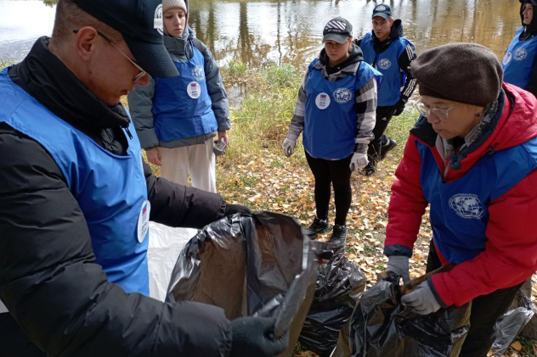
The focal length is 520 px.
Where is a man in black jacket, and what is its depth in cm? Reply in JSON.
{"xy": [392, 72], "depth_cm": 442.8}
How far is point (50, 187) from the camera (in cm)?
149.5
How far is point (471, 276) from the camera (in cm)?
202.4
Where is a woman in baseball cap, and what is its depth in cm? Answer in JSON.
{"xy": [334, 122], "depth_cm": 329.4}
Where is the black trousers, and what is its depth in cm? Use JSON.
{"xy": [336, 181], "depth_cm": 348.2}
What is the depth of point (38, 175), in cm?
148.2
